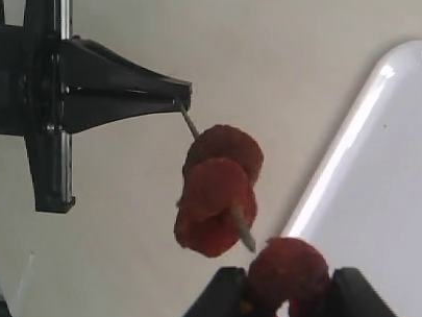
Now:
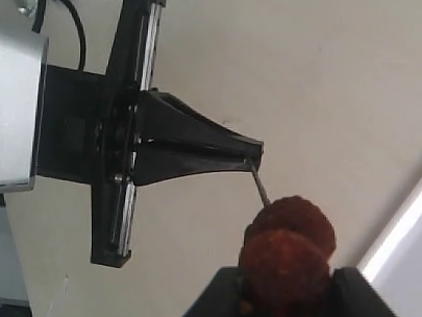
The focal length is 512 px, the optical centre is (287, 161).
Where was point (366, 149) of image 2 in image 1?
[303, 82]
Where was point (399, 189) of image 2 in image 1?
[337, 114]
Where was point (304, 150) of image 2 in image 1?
[246, 92]
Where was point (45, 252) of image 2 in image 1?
[7, 235]
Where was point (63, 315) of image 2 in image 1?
[33, 292]
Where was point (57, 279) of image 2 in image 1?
[23, 259]
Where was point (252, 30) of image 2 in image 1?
out of view
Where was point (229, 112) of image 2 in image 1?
[170, 67]
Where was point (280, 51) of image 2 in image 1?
out of view
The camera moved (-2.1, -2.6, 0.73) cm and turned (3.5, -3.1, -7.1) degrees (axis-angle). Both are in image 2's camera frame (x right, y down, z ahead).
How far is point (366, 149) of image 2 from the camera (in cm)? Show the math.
In image 1: (303, 82)
Lens distortion: small
With the camera's turn undone = (303, 82) rotated by (-3.5, 3.1, 7.1) degrees = (338, 118)
Disparity in y = 118 - 149 = -31 px
Pixels from centre = 118 - 161 = -43 px
Depth = (focal length × move down - pixels from centre × move ahead) / disparity = (512 × (-2.6) - (-43) × 0.73) / (-31) = (-1331.2 - (-31.39)) / (-31) = -1299.81 / (-31) = 41.9 cm
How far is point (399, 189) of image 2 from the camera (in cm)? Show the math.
In image 1: (337, 114)
Lens distortion: small
With the camera's turn undone = (337, 114) rotated by (-3.5, 3.1, 7.1) degrees = (368, 153)
Disparity in y = 153 - 189 = -36 px
Pixels from centre = 153 - 161 = -8 px
Depth = (focal length × move down - pixels from centre × move ahead) / disparity = (512 × (-2.6) - (-8) × 0.73) / (-36) = (-1331.2 - (-5.84)) / (-36) = -1325.36 / (-36) = 36.8 cm
